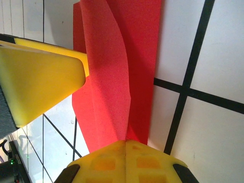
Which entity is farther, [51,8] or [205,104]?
[51,8]

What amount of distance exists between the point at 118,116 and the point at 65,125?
0.326ft

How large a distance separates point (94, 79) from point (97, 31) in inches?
1.37

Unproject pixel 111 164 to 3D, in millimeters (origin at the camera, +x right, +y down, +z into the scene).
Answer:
(-5, 33, 70)

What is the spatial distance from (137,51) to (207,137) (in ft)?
0.192

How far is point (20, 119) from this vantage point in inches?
2.49

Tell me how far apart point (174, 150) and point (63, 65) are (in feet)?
0.239

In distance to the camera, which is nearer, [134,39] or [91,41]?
[134,39]

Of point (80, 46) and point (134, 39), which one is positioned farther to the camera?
point (80, 46)

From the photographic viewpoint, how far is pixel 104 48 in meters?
0.106

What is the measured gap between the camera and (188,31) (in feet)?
0.229

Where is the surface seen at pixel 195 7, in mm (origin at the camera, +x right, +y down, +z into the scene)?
(33, -38, 67)

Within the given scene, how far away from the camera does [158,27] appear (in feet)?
0.263

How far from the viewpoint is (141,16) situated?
0.086 m

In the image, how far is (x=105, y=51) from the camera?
0.105 m

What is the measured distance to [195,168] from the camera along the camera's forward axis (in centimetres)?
7.4

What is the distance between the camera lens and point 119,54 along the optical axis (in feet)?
0.326

